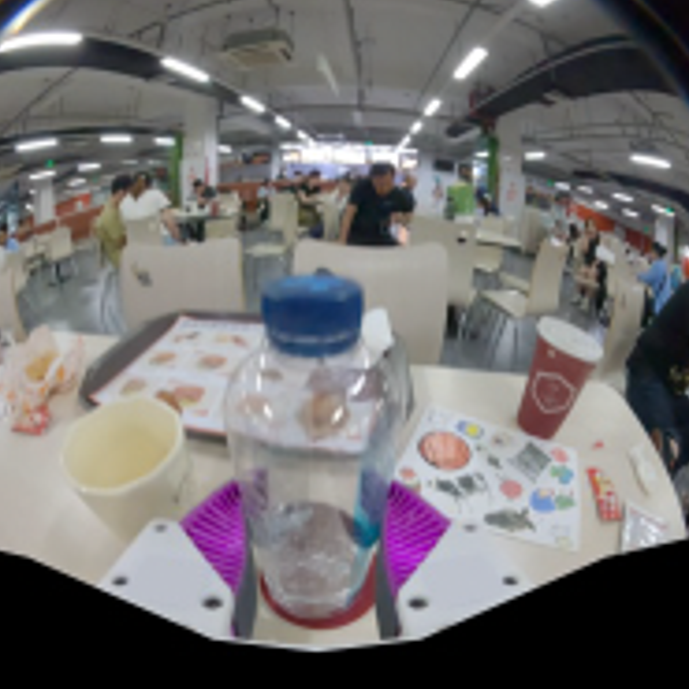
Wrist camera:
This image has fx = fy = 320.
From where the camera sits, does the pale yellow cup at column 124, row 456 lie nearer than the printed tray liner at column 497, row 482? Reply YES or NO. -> YES
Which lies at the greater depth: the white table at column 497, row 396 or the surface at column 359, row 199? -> the surface at column 359, row 199
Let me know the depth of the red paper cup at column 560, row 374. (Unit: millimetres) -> roughly 286 millimetres
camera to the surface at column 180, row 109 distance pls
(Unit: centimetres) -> roughly 462 centimetres
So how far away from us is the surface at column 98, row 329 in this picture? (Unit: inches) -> roughly 89 inches
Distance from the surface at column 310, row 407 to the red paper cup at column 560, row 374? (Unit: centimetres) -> roughly 31 centimetres
